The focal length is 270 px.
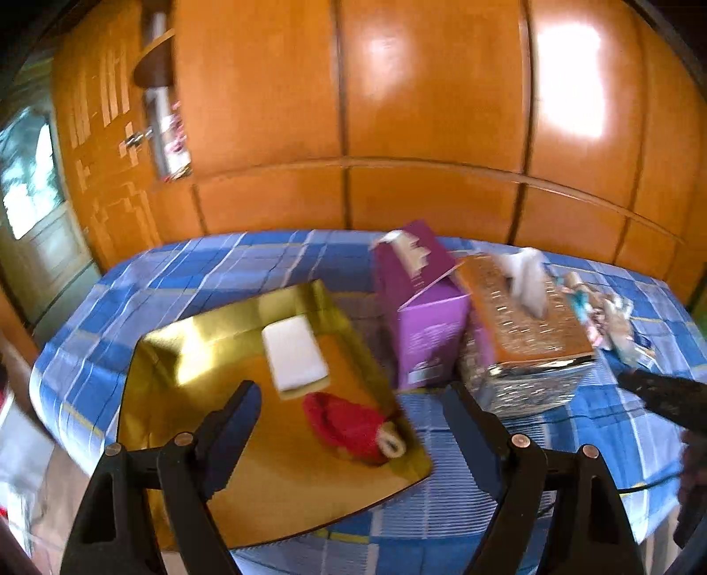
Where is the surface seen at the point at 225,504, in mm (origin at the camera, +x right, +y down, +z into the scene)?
(-115, 179, 181)

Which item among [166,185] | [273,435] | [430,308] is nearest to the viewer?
[430,308]

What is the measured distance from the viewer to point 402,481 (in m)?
0.198

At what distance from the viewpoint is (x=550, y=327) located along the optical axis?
188 mm

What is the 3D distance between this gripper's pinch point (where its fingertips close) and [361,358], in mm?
144

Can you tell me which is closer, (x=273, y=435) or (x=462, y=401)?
(x=462, y=401)

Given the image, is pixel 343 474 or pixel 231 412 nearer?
pixel 231 412

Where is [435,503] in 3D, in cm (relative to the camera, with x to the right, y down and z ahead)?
(7.1, 16.3, 17.7)

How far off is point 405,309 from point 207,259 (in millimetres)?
488

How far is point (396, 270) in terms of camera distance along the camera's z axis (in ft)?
0.730

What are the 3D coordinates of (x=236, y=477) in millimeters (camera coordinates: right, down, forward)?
(-108, 159, 204)

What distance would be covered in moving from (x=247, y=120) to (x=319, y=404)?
0.553 metres

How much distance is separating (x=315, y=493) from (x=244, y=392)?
16.2cm

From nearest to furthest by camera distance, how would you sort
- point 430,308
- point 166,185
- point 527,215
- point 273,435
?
point 430,308 → point 273,435 → point 527,215 → point 166,185

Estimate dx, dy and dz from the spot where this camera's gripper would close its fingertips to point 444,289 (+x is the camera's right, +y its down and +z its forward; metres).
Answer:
(0.073, -0.049, 0.073)

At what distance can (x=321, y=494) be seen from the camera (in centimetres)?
19.4

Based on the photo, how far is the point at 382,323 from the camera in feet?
1.148

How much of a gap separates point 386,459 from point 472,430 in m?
0.162

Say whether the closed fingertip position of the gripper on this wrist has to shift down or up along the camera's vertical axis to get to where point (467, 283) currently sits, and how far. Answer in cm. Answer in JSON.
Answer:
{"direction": "up", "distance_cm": 6.0}

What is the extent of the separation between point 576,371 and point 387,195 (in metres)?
0.469

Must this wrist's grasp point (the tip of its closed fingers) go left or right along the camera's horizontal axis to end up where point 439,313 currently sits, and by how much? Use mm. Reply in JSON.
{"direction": "right", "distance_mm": 70}

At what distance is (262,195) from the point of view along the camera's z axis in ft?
1.812

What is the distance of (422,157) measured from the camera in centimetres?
45.9

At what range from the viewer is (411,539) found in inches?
6.14

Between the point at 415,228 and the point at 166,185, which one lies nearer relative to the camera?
the point at 415,228

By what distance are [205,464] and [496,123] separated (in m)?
0.608

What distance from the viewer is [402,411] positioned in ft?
0.647
